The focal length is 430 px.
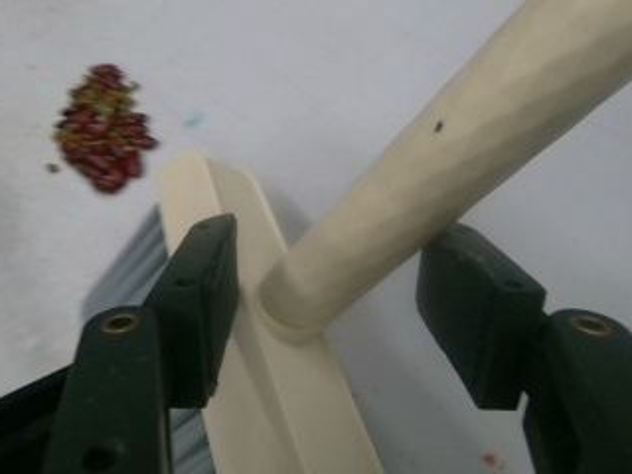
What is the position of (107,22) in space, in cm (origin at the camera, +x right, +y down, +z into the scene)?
(-14.2, -14.6, 28.4)

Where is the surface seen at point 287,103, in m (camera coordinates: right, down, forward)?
(-0.015, -0.070, 0.225)

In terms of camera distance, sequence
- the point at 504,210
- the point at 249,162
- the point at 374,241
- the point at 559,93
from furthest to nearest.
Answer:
the point at 249,162, the point at 504,210, the point at 374,241, the point at 559,93

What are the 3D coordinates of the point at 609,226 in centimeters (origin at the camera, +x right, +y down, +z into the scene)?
(11.4, -0.4, 17.2)

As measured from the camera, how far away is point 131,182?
212 millimetres

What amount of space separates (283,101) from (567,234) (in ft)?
0.48

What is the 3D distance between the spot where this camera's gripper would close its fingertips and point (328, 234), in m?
0.02

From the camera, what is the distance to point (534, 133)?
73 millimetres

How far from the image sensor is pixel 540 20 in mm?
68

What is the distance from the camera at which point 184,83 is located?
24.3 cm

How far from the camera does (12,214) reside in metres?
0.21

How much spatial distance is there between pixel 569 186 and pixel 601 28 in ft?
0.44

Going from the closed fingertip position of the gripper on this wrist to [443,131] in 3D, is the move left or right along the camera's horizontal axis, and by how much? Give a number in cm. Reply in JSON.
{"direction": "right", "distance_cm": 2.0}

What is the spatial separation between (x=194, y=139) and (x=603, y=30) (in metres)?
0.19

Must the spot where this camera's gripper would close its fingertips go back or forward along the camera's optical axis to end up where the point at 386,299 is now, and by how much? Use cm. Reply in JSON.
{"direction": "forward", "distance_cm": 5.6}

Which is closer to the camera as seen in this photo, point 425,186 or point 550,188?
point 425,186

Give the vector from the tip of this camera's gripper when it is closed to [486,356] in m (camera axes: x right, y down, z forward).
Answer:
(0.027, 0.012, -0.036)

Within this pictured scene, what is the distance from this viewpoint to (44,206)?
0.21 metres

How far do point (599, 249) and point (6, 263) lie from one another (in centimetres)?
25.9

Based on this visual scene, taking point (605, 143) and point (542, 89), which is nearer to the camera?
point (542, 89)

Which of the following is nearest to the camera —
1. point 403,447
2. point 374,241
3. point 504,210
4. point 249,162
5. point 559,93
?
point 559,93

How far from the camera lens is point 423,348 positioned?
0.519ft

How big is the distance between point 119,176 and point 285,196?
89mm

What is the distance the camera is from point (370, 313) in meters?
0.17

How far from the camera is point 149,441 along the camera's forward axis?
49 mm
